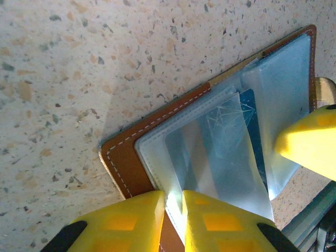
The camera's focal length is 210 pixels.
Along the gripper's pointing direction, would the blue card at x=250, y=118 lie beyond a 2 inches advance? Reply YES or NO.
NO
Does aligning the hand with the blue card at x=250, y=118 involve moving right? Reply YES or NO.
YES
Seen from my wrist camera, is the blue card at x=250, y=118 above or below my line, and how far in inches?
1.1 up
